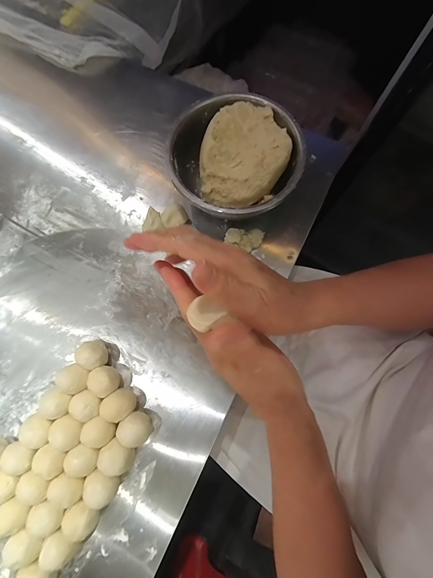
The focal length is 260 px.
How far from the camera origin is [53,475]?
13.35 inches

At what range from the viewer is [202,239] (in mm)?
206

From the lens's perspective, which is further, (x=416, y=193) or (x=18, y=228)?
(x=416, y=193)

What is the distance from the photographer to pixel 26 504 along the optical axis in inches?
13.10

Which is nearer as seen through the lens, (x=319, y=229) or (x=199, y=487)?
(x=319, y=229)

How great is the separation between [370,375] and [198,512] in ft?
3.67

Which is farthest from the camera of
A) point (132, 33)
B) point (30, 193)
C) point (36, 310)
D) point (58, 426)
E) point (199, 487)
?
point (199, 487)

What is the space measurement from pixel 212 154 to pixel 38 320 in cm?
38.2

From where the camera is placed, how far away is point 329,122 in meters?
0.87

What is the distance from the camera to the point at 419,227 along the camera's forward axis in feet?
2.22

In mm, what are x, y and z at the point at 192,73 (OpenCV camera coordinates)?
(-71, -636, 766)

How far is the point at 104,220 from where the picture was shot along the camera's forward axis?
1.483 ft

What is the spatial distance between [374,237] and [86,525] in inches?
34.54

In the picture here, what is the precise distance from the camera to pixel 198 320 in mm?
202

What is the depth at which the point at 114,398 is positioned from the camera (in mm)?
363

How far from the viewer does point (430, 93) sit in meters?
0.47

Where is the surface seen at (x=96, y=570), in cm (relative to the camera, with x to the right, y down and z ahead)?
(-16.2, 37.7, 34.9)

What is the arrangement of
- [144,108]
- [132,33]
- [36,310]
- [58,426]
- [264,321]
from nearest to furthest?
[264,321] < [58,426] < [36,310] < [144,108] < [132,33]

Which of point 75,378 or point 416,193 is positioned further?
point 416,193

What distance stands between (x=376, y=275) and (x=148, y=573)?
0.47 meters

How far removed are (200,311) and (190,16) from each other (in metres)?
0.87

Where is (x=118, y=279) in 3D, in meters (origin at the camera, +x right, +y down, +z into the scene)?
(-0.162, -0.016, 0.431)

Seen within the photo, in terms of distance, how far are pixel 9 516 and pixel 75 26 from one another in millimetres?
885
